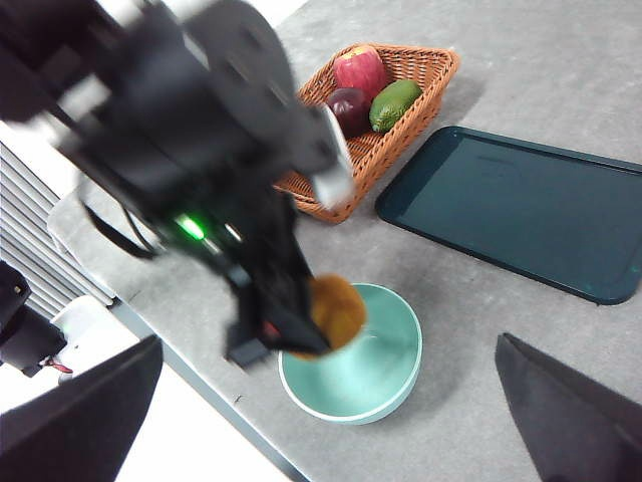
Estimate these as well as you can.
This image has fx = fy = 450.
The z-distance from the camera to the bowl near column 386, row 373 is 39.2 cm.
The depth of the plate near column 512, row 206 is 46.5 cm.
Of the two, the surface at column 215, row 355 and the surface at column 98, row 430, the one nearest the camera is the surface at column 98, row 430.
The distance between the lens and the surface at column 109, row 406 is 9.8 cm.
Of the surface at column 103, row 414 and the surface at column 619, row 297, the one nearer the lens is the surface at column 103, row 414.
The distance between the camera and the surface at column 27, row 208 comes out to 135.7 cm.
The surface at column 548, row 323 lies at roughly 38.1 cm from the camera.
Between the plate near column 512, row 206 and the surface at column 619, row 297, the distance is 13.4 cm.
